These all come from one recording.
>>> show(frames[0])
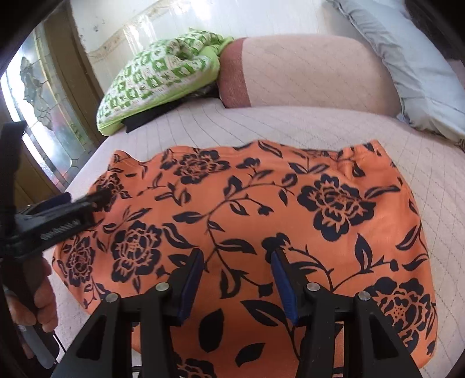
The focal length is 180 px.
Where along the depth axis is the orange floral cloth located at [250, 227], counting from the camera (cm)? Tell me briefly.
It's about 15.5 centimetres away.
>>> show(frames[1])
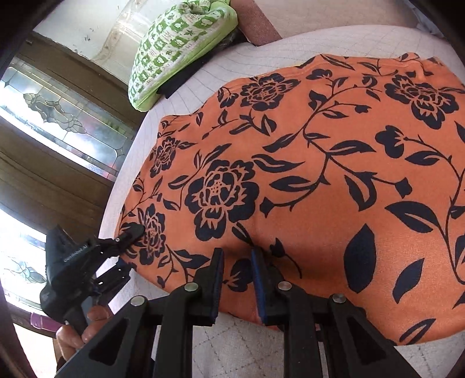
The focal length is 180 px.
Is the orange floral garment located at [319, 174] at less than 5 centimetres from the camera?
no
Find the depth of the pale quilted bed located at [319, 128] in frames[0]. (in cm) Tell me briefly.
28.0 centimetres.
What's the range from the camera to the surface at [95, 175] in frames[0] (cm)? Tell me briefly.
Somewhere near 39.0 centimetres.
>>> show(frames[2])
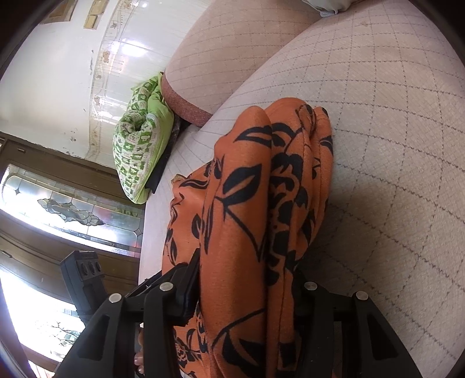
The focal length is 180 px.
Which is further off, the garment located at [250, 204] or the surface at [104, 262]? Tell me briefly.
That would be the surface at [104, 262].
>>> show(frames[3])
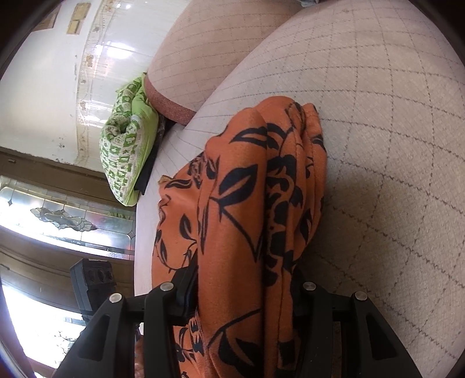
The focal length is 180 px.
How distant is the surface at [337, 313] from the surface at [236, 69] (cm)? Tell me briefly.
Approximately 41.9 centimetres.
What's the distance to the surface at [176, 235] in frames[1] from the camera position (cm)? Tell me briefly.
Somewhere near 17.1 centimetres.
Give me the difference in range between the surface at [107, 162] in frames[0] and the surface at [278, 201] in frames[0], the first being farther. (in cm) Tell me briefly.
Around 24.8 centimetres, I think.
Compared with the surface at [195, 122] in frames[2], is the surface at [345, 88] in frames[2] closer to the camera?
yes
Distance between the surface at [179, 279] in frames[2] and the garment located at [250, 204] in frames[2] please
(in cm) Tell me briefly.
My estimate is 5.2 centimetres.
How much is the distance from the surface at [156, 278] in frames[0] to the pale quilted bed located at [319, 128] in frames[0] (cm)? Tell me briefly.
About 33.5 centimetres, straight-line.
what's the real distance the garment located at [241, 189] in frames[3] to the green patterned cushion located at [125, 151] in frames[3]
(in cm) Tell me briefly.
Looks like 53.3 centimetres.
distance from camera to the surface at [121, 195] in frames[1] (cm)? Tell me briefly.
It's about 42.0 centimetres away.
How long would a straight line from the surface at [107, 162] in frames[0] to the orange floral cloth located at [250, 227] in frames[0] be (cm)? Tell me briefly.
About 48.7 centimetres apart.
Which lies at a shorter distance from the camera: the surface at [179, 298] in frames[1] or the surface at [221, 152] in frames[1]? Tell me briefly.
The closer one is the surface at [179, 298] in frames[1].
